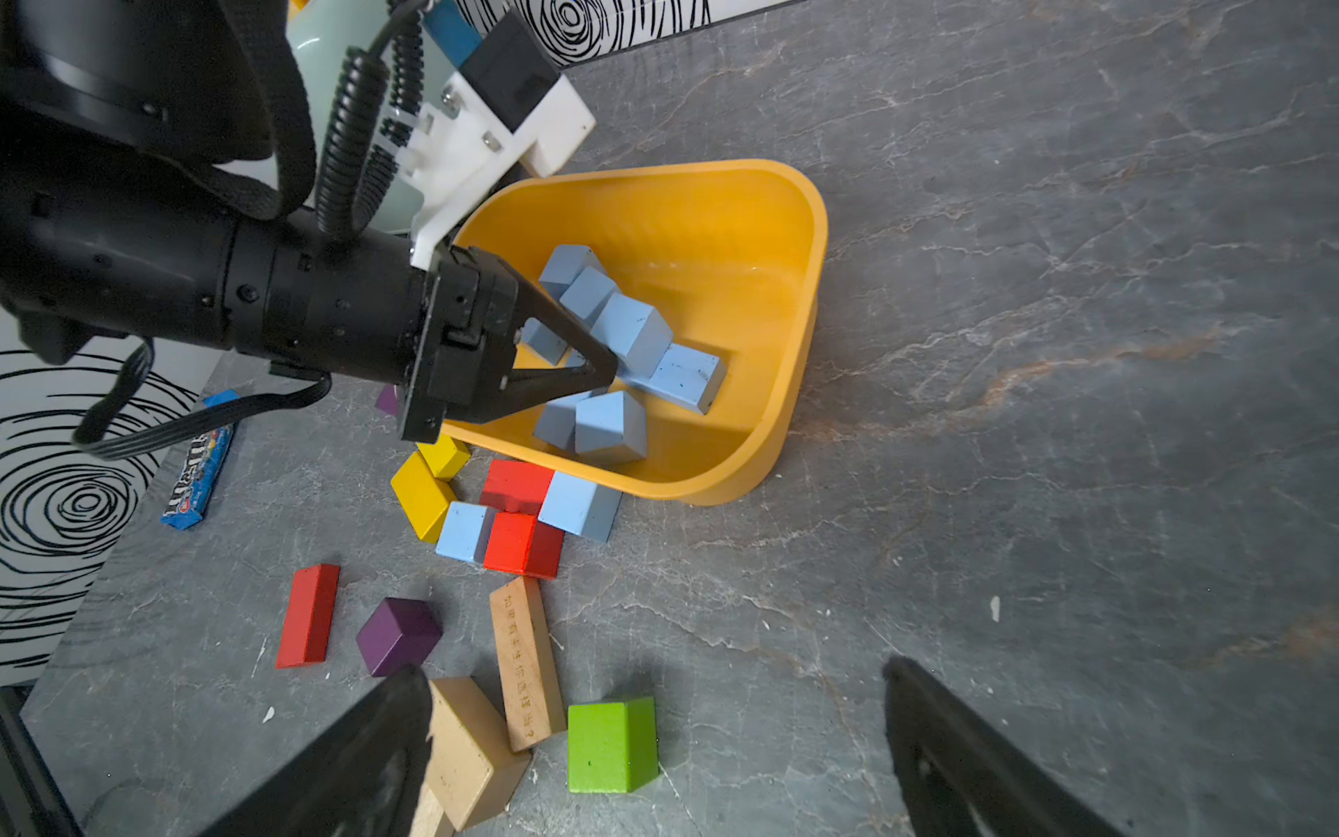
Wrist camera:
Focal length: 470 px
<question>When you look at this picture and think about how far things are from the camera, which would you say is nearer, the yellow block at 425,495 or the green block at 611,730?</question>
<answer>The green block is the nearer one.</answer>
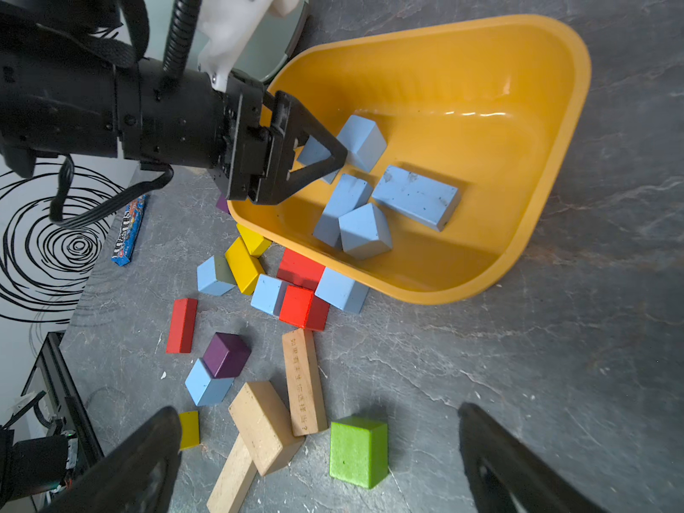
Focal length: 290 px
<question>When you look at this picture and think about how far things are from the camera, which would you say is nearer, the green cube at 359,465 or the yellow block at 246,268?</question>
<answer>The green cube is the nearer one.</answer>
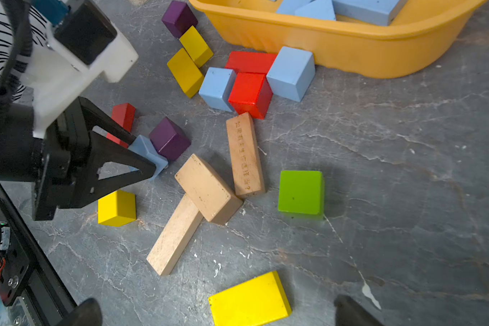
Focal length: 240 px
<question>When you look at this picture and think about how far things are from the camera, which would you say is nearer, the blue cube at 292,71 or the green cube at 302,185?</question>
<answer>The green cube is the nearer one.</answer>
